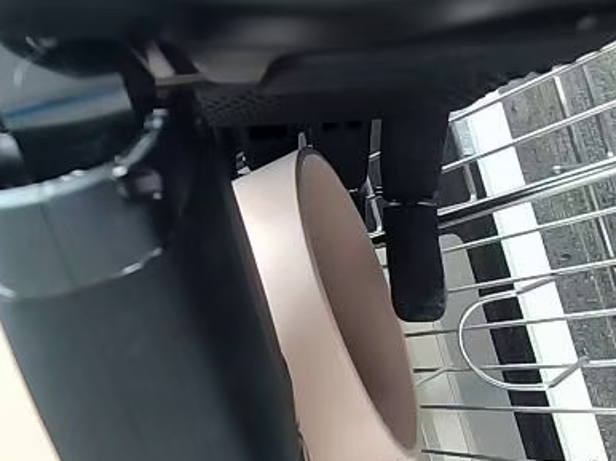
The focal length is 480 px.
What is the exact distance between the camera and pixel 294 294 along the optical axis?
0.091m

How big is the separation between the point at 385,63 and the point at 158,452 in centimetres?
5.9

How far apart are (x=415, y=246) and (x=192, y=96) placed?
111mm

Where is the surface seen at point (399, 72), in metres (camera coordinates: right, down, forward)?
(0.012, -0.021, 0.066)

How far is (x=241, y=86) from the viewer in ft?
0.206

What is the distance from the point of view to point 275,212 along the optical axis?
0.100 metres

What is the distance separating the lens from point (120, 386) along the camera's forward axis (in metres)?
0.060

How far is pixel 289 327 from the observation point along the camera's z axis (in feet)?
0.297

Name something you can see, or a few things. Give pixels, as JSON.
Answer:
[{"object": "cup", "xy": [319, 308]}]

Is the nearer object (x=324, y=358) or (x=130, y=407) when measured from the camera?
(x=130, y=407)

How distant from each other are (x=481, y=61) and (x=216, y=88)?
0.114 feet

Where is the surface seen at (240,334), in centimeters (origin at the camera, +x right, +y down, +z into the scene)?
(-0.9, 1.4, 6.5)

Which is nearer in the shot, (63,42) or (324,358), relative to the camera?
(63,42)

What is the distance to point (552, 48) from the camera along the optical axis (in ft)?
0.201

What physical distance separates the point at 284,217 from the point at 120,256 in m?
0.048

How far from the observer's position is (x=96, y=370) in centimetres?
5.9

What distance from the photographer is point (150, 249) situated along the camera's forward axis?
0.180 feet
